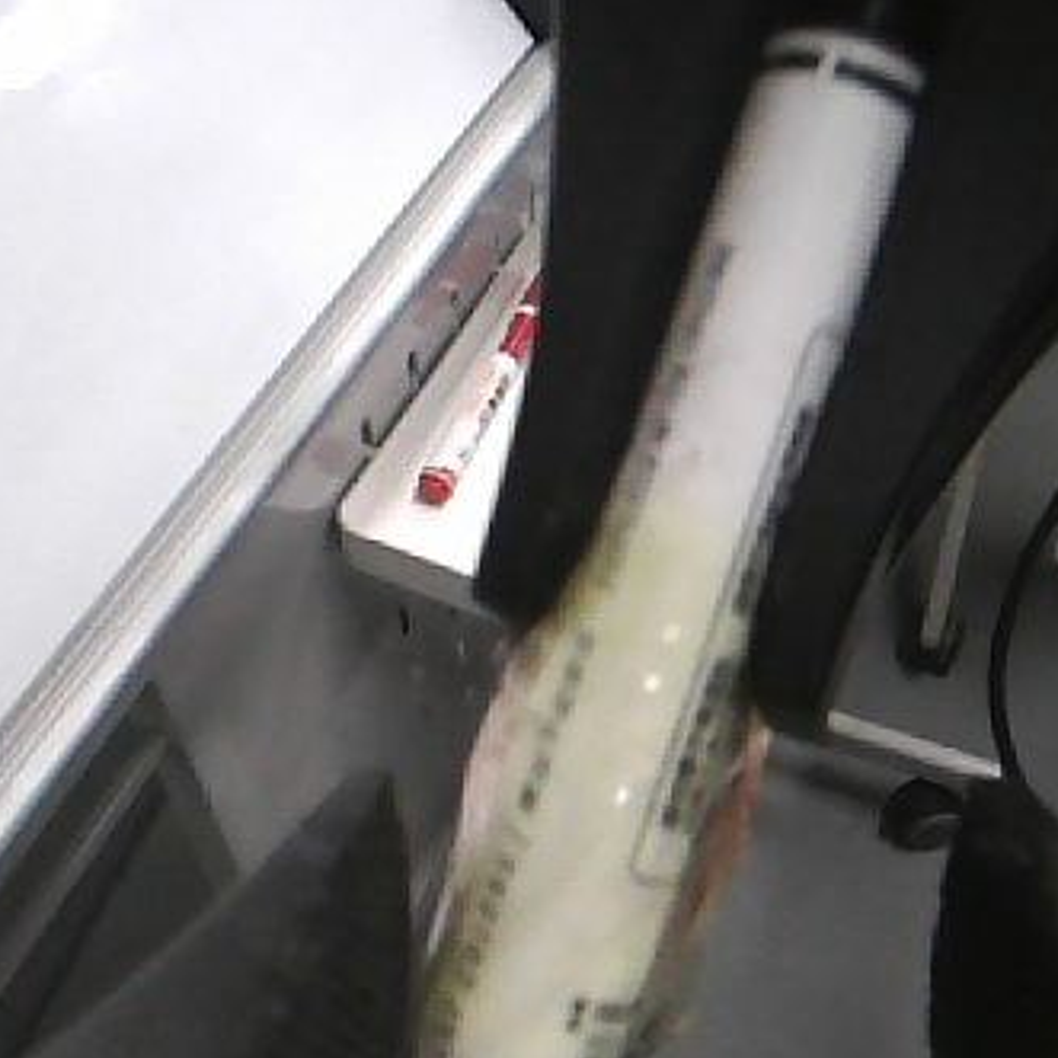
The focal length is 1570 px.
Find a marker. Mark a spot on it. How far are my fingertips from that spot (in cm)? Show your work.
Where the fingertips would meet: at (677, 886), depth: about 11.6 cm
Marker: at (650, 692), depth: about 10.7 cm
Ahead = object depth - fingertip depth = 10.7 - 11.6 = -0.9 cm
Right of the fingertips: about -0.2 cm
Down from the fingertips: about -1.6 cm
Straight-line distance = sqrt(ahead^2 + right^2 + down^2) = sqrt((-0.9)^2 + (-0.2)^2 + (-1.6)^2) = 1.8 cm
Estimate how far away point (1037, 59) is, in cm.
10.9
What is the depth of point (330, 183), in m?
0.495
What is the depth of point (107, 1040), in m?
0.076
